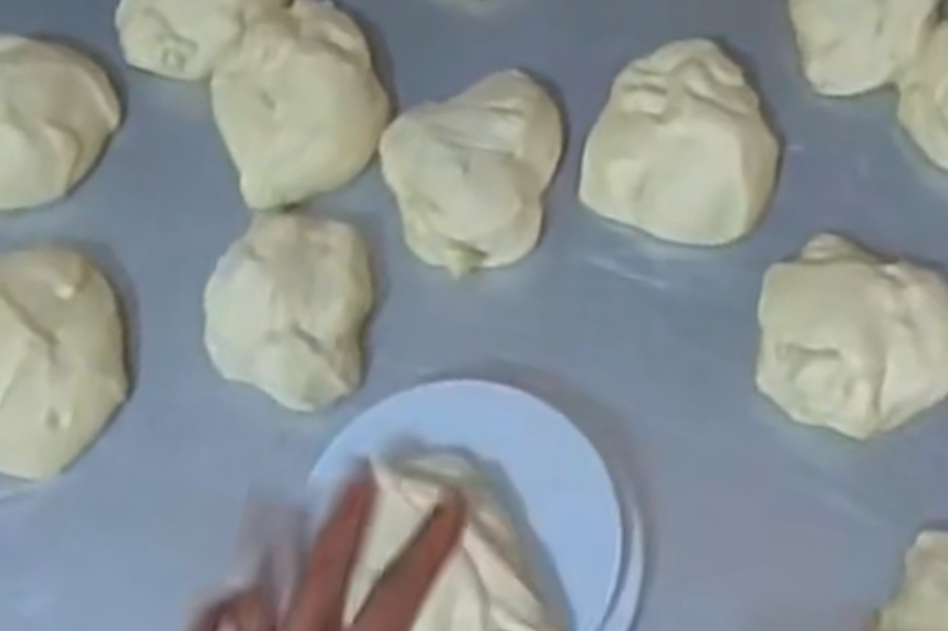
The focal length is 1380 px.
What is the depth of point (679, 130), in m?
0.670
